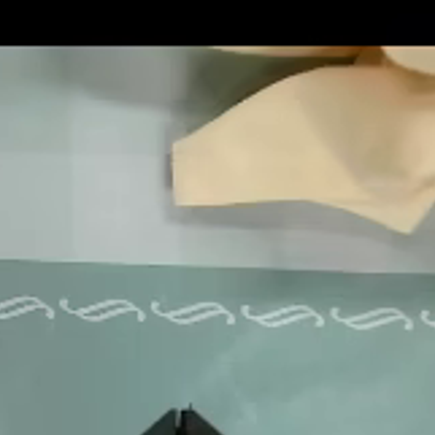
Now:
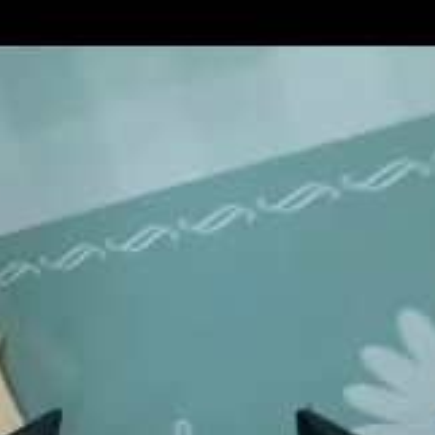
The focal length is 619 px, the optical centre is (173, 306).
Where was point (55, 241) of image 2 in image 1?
[156, 289]
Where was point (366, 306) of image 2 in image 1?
out of view
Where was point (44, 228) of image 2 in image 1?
[148, 271]
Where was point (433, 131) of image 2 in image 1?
out of view
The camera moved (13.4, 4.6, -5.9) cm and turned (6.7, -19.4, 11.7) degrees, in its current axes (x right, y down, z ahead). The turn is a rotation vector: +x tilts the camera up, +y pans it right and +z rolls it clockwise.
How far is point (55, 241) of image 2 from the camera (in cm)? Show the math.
In image 1: (156, 289)
Lens distortion: small
With the camera's turn undone = (156, 289) rotated by (-6.7, 19.4, -11.7) degrees = (375, 344)
Disparity in x = 375 - 55 = 320 px
Pixels from centre = 375 - 173 = 202 px
Depth = (focal length * move right - pixels from centre * move ahead) / disparity = (619 * 13.4 - 202 * (-5.9)) / 320 = (8294.6 - (-1191.8)) / 320 = 9486.4 / 320 = 29.6 cm
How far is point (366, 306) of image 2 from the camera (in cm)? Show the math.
In image 1: out of view, so can't triangulate
Depth by eye ≈ 26.8 cm
